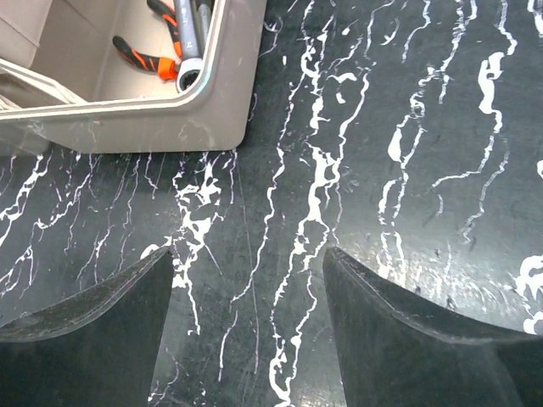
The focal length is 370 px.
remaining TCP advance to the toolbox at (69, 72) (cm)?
26.4 cm

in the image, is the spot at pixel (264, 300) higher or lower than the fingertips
lower

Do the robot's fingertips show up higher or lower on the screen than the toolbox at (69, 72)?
lower

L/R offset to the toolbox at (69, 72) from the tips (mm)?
left 179 mm

